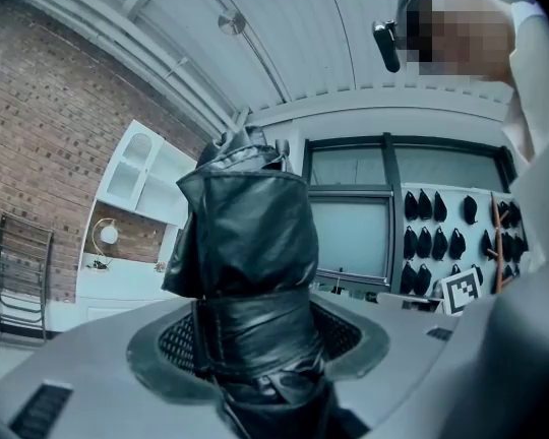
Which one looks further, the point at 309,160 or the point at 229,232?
the point at 309,160

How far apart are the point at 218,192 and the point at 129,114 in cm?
164.6

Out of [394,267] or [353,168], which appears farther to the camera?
[353,168]

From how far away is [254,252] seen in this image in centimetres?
8.1

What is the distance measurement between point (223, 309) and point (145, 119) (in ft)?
5.613

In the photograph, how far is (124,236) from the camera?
0.944 meters

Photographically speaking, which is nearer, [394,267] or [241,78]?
[394,267]

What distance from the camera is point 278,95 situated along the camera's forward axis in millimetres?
1355

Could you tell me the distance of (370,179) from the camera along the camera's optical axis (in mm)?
1311

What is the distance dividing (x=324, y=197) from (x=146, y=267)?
5.689ft

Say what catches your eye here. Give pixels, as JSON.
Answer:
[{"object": "brick wall", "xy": [25, 145]}]

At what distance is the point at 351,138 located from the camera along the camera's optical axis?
1402 millimetres

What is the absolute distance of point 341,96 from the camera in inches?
45.26

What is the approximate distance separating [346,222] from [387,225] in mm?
341

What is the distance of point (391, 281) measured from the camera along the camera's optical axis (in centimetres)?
93.2

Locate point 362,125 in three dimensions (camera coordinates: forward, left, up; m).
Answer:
(1.208, -0.839, 0.865)

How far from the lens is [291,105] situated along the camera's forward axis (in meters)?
1.388

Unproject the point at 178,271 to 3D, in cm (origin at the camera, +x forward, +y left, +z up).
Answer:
(8.3, 6.0, -3.4)
